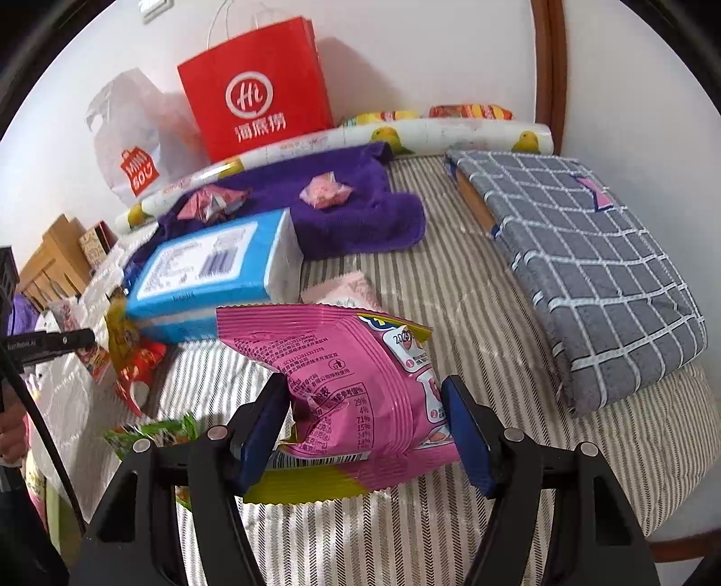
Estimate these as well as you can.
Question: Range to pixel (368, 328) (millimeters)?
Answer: roughly 112 millimeters

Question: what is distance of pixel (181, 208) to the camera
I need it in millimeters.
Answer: roughly 368 millimeters

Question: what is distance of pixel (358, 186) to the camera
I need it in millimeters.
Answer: roughly 309 millimeters

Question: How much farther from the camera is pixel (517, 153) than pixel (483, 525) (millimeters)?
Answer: roughly 197 millimeters

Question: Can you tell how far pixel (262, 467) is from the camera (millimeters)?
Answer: roughly 74 millimeters

